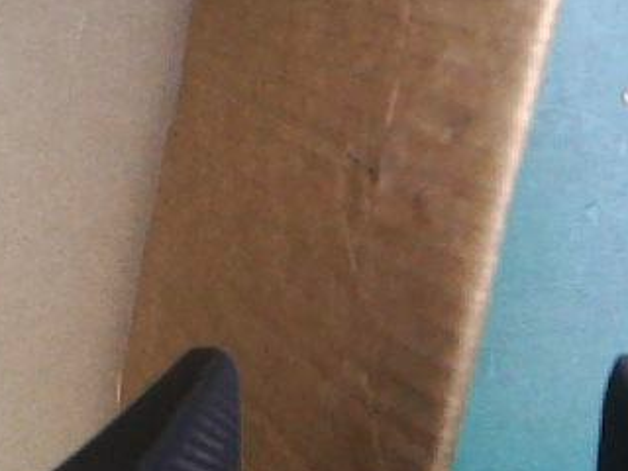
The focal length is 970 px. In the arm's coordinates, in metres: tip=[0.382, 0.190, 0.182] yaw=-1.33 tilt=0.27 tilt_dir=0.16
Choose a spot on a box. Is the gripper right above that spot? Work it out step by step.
Box: at (79, 161)
Where the gripper would land: (420, 421)
Offset right in the picture ~ -0.072 m
Offset up in the picture ~ 0.023 m
Picture right, in the arm's axes = (cos(yaw), sin(yaw)) = (cos(-1.33), sin(-1.33)) = (0.238, -0.971)
Picture up, in the arm's axes = (-sin(yaw), cos(yaw)) = (0.971, 0.238)
Move = offset right * picture right + offset up * picture up = -0.072 * (0.238, -0.971) + 0.023 * (0.971, 0.238) = (0.005, 0.075) m
New position = tip + move = (0.382, 0.190) + (0.005, 0.075) = (0.387, 0.265) m
Distance to move = sqrt(0.005**2 + 0.075**2) = 0.075 m
Lined up (within 0.02 m)? 0.075 >= 0.02, so no
